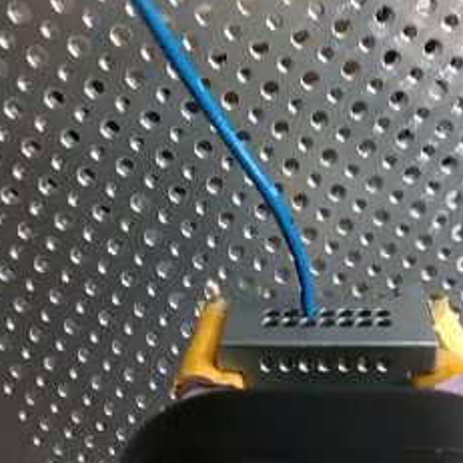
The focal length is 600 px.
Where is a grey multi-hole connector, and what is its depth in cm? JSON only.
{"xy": [357, 347], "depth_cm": 11.2}
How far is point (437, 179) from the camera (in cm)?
31.9
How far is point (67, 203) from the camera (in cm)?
30.9
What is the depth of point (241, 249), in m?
0.330
